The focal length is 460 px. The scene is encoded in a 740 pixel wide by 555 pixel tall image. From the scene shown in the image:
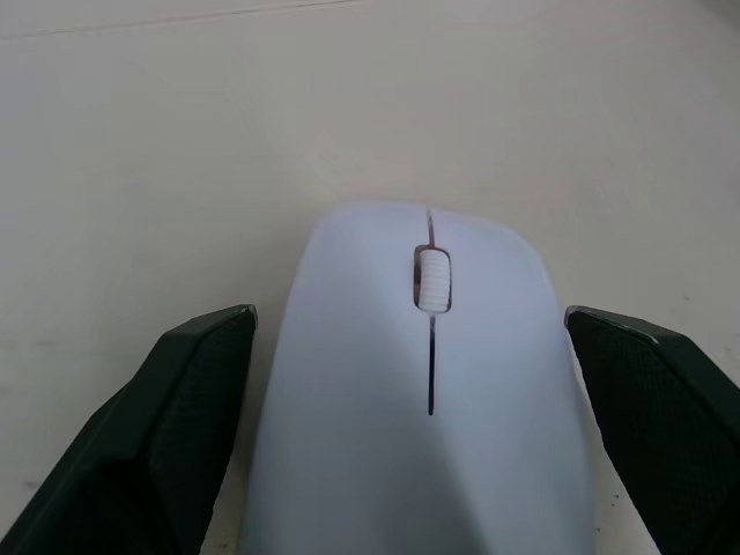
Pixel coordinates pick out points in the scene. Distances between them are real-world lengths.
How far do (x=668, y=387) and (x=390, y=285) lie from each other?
4.9 centimetres

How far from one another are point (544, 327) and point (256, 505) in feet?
0.211

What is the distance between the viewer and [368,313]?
0.283ft

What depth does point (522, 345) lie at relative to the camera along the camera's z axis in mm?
89

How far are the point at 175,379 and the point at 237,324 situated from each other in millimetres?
28

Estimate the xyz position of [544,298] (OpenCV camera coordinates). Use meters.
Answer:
(0.039, 0.005, 0.101)

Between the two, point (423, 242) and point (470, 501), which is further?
point (423, 242)

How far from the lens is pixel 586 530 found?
0.074 meters

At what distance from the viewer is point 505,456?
74mm

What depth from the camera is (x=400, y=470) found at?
0.072 meters

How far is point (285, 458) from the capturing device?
7.4 cm

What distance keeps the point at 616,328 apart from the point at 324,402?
0.056 m

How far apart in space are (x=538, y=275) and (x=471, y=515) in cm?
5.8

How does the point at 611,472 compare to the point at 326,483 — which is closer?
the point at 326,483

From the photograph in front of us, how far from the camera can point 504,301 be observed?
95mm

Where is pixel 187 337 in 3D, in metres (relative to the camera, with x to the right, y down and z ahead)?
(-0.030, 0.010, 0.075)

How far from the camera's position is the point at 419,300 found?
0.289ft

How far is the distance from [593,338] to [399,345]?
0.043 meters

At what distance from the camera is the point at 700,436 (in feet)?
0.205

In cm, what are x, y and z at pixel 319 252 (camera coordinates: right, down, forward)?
(-1.1, -0.5, 9.7)

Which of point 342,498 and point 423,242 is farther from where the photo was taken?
point 423,242
